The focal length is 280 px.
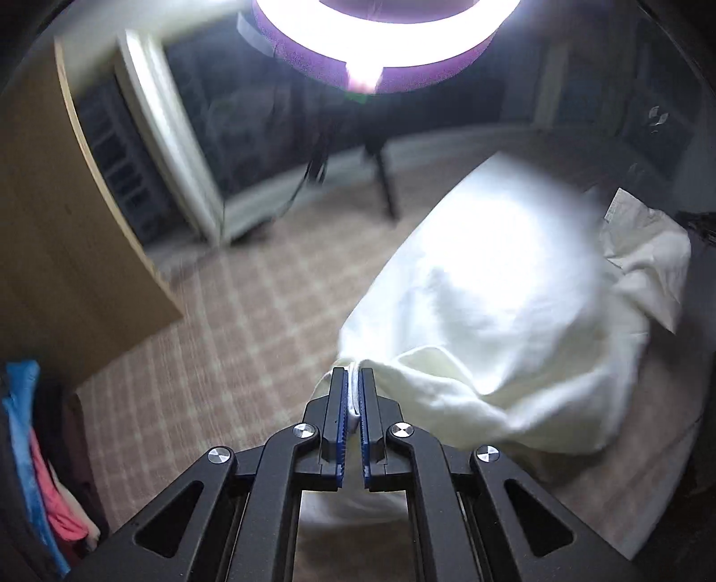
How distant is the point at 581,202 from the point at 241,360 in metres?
0.571

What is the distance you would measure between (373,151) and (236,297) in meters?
0.250

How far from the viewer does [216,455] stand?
0.061m

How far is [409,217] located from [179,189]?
1.082 feet

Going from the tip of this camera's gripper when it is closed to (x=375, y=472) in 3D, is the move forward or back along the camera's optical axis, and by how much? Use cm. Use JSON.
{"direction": "back", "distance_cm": 6.7}

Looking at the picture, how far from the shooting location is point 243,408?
23.9 cm

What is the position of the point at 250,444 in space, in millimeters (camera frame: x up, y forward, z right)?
(-131, 219, -97)

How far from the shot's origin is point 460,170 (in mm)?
443

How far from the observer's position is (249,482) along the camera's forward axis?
0.060 m

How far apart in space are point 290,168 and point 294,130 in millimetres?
70

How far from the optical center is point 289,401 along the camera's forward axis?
0.794 feet

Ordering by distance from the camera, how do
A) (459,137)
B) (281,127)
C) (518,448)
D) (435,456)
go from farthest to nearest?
(459,137) > (281,127) > (518,448) > (435,456)

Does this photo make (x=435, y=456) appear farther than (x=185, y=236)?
No

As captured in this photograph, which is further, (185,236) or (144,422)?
(185,236)

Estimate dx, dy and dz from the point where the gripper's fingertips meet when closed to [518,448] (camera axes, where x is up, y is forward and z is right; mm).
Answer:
(-76, 30, 125)

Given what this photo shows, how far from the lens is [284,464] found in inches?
2.37

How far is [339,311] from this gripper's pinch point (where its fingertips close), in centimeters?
16.5

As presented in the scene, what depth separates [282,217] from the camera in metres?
0.394

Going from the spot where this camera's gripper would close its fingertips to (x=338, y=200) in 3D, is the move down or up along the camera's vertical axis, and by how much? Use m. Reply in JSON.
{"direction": "up", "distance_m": 0.194}

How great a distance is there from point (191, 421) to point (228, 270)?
0.201 m

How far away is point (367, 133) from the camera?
29.3 cm

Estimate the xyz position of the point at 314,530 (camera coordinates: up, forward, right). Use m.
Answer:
(-0.191, 0.172, -0.034)

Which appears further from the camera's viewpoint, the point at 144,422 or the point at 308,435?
the point at 144,422

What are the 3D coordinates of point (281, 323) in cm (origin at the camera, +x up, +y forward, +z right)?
(-2.1, 29.1, -7.9)

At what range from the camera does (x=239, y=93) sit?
0.920 feet

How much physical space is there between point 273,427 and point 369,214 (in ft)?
0.992

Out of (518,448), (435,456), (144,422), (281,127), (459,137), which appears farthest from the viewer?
(459,137)
